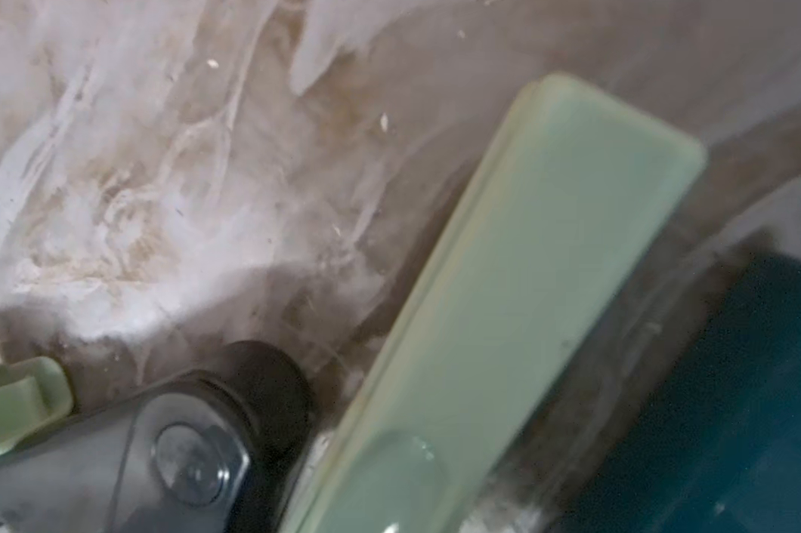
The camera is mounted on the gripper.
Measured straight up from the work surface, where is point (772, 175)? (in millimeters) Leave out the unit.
0
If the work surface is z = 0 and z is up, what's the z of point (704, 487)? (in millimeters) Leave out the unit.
24
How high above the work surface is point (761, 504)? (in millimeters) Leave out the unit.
26
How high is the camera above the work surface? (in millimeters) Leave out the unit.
103
